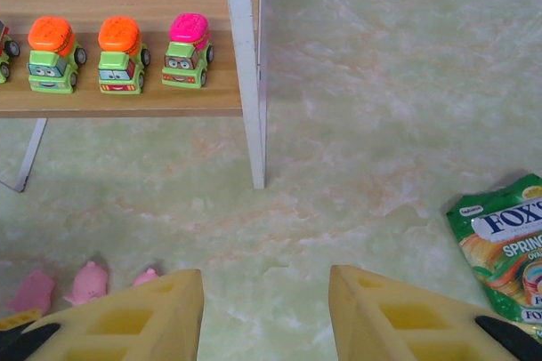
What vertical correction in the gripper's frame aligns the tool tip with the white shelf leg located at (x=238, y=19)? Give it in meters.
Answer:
0.058 up
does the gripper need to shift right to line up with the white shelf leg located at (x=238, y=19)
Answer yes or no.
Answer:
no
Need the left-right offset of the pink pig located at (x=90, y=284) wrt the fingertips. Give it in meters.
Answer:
0.164 to the left
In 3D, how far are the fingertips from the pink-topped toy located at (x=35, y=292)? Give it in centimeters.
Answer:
33.5
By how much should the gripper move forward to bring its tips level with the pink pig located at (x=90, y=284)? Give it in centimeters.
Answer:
17.4
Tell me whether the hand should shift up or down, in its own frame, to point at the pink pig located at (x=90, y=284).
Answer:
down
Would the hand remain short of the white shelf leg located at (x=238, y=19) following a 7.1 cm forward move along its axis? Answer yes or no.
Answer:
yes
